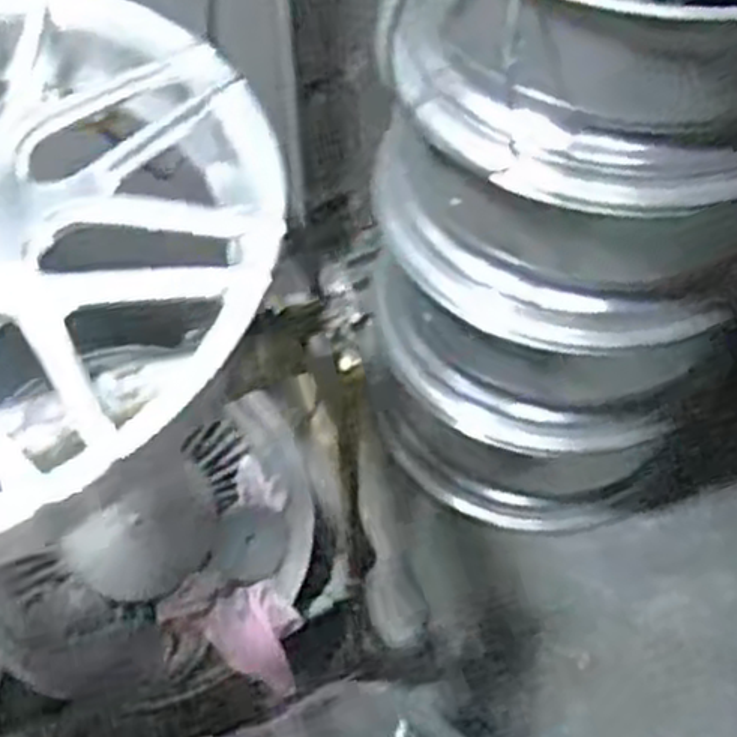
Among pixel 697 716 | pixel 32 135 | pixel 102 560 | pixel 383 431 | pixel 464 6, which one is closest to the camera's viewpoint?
pixel 32 135

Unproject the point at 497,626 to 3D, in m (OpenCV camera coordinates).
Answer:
(0.156, 0.309, 1.308)

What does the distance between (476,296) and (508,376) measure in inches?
5.19

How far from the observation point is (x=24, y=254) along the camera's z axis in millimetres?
715

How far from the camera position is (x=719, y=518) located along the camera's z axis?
1.35 meters

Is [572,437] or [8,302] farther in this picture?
[572,437]

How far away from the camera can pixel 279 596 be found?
44.50 inches

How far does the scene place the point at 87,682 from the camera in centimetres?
112.7

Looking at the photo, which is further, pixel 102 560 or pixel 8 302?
pixel 102 560

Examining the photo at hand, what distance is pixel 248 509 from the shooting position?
1.15 m

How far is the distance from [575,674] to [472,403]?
346 millimetres

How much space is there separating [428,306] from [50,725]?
616 millimetres

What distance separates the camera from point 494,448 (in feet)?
4.52

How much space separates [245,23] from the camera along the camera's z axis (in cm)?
116.7

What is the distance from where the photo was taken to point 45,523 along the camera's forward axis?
1.10 m

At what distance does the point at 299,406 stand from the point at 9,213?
1.457 feet

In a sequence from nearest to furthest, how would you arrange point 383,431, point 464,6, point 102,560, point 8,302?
point 8,302, point 464,6, point 102,560, point 383,431

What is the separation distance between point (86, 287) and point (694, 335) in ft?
2.65

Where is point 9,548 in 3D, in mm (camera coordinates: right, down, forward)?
(-352, 176, 1083)

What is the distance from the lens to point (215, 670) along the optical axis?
3.698ft

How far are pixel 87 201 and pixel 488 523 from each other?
33.80 inches

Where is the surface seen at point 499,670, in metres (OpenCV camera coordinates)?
(0.156, 0.357, 1.295)

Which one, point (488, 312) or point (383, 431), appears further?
point (383, 431)
